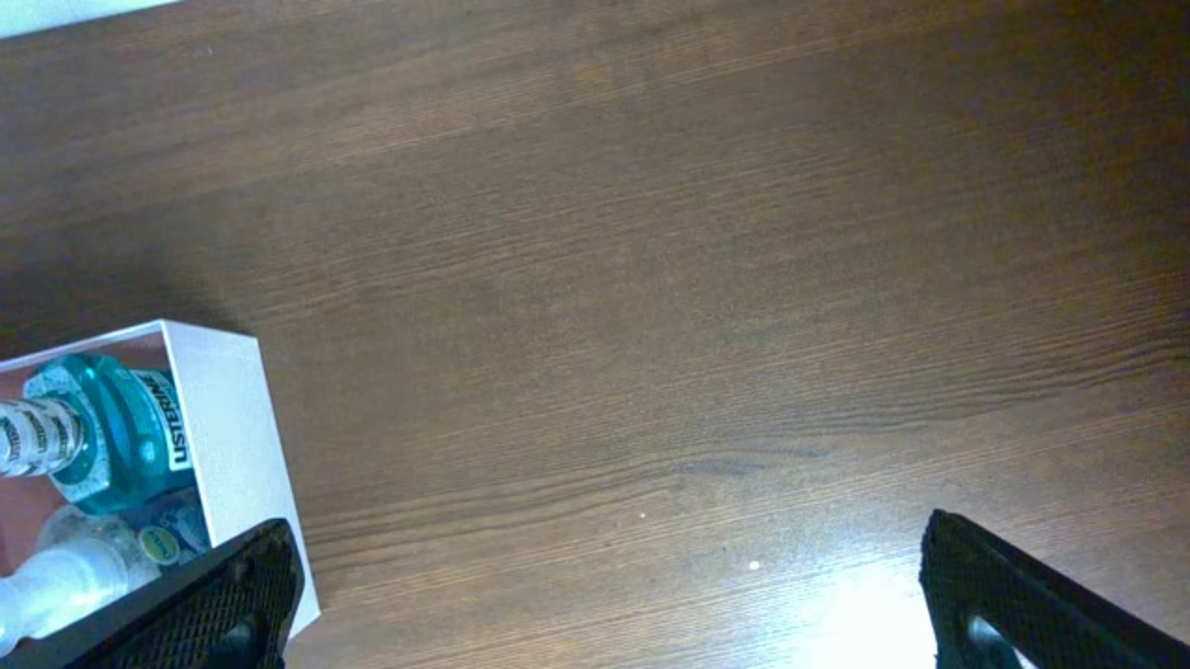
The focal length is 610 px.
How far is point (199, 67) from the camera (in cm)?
43.4
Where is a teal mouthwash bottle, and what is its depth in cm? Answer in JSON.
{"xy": [93, 433], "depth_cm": 27.7}
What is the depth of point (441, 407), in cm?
40.5
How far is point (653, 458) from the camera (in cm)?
40.1
